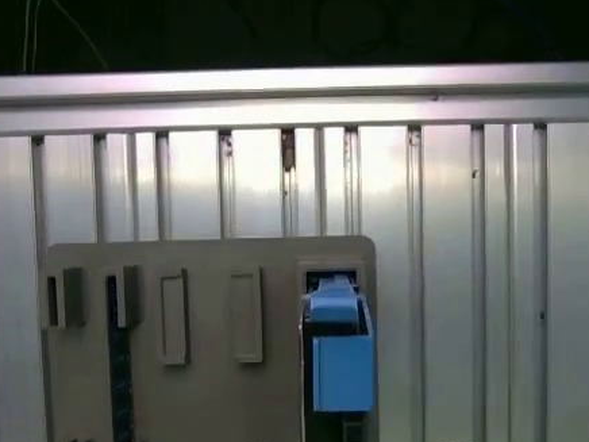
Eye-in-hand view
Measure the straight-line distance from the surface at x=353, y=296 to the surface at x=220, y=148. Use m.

roughly 0.194 meters

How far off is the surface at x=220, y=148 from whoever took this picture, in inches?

The camera is 13.8 inches from the surface at x=220, y=148.

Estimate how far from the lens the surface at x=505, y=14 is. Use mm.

The surface at x=505, y=14 sits about 1053 millimeters away.

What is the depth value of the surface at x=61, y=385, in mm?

It's 343 millimeters away.

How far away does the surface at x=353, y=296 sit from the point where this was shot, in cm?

Depth: 18.4 centimeters.

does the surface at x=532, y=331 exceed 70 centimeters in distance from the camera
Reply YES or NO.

NO

